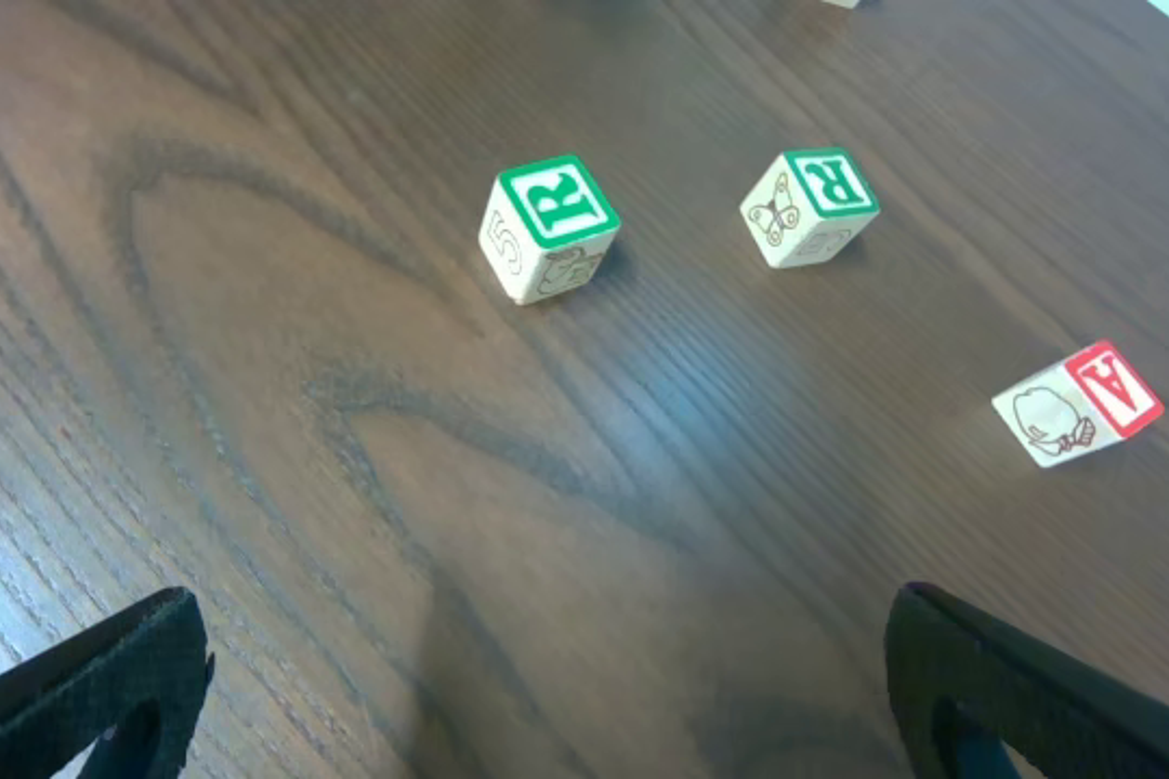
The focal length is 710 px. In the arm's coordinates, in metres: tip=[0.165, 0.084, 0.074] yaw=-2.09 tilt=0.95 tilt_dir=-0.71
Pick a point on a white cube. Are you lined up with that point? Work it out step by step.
White cube: pixel (1083, 407)
Going straight down, the gripper lands at: (445, 695)
Error right in the image ≈ 0.202 m
Error up in the image ≈ 0.089 m
Image right, in the arm's axes = (cos(yaw), sin(yaw)) = (cos(-2.09), sin(-2.09)) = (-0.496, -0.868)
Image up, in the arm's axes = (-sin(yaw), cos(yaw)) = (0.868, -0.496)
Move = error right × image right + error up × image up = 0.202 × (-0.496, -0.868) + 0.089 × (0.868, -0.496) = (-0.023, -0.219) m
Goal = tip + move = (0.165, 0.084) + (-0.023, -0.219) = (0.142, -0.135) m
Distance to move = √((-0.023)² + (-0.219)²) = 0.220 m
Lined up (within 0.02 m)? 0.220 ≥ 0.02, so no
